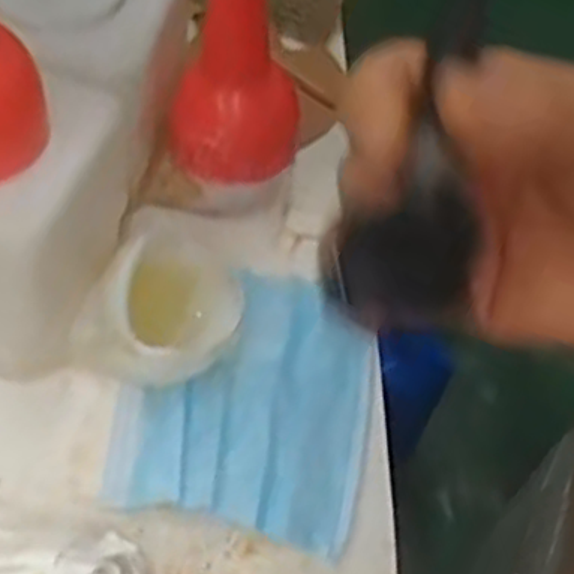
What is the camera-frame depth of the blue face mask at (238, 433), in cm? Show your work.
Edges: (289, 278), (229, 524)
Actual size across the line of sight ≈ 12.6 cm
Size in the image = sqrt((289 - 229)^2 + (524 - 278)^2) = 253 px
Focal length ≈ 960 px
Distance from the camera = focal length * actual size / size in the image = 960 * 12.6 / 253 = 47.8 cm
